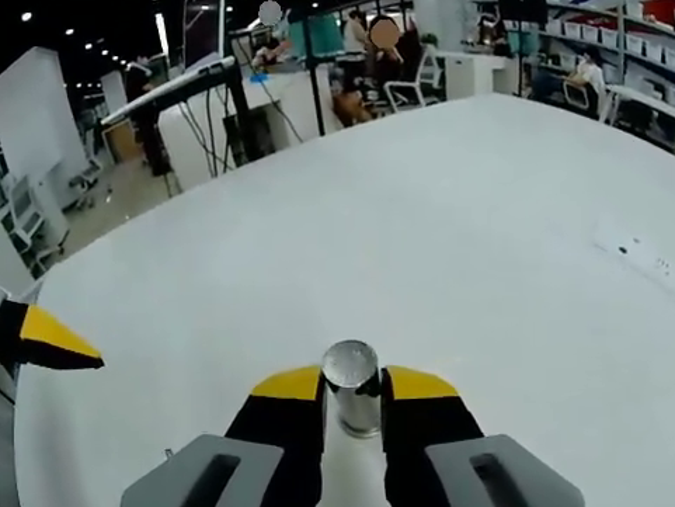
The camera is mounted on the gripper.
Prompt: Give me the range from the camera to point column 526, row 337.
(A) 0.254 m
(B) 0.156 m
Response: B

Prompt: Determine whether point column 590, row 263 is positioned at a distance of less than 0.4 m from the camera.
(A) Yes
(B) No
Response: A

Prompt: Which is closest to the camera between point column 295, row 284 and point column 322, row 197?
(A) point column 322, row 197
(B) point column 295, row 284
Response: B

